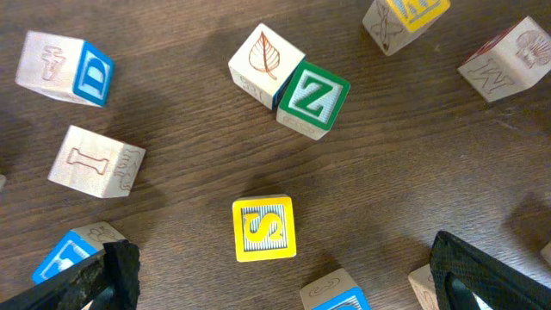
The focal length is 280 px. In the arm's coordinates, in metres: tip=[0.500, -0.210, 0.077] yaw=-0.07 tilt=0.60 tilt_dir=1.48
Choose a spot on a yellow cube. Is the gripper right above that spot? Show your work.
Yellow cube: pixel (263, 213)
Going straight down, the gripper lands at: (272, 234)
Gap right in the picture ~ -0.005 m
Gap up in the picture ~ 0.011 m
Picture right, in the arm's axes = (cos(yaw), sin(yaw)) = (cos(-0.07), sin(-0.07)) = (0.998, -0.070)
Picture up, in the arm's axes = (-sin(yaw), cos(yaw)) = (0.070, 0.998)
Move = gap right * picture right + gap up * picture up = -0.005 * (0.998, -0.070) + 0.011 * (0.070, 0.998) = (-0.004, 0.011) m
Target = tip + move = (0.500, -0.210) + (-0.004, 0.011) = (0.496, -0.199) m
Distance to move = sqrt((-0.004)**2 + 0.011**2) = 0.012 m
Lined up (within 0.02 m)? 0.012 < 0.02, so yes
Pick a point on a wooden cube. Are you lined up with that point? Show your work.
Wooden cube: pixel (98, 162)
Going straight down, the gripper lands at: (272, 234)
Gap right in the picture ~ -0.093 m
Gap up in the picture ~ 0.037 m
Picture right, in the arm's axes = (cos(yaw), sin(yaw)) = (cos(-0.07), sin(-0.07)) = (0.998, -0.070)
Picture up, in the arm's axes = (-sin(yaw), cos(yaw)) = (0.070, 0.998)
Move = gap right * picture right + gap up * picture up = -0.093 * (0.998, -0.070) + 0.037 * (0.070, 0.998) = (-0.090, 0.043) m
Target = tip + move = (0.500, -0.210) + (-0.090, 0.043) = (0.410, -0.167) m
Distance to move = sqrt((-0.090)**2 + 0.043**2) = 0.100 m
Lined up (within 0.02 m)? 0.100 >= 0.02, so no
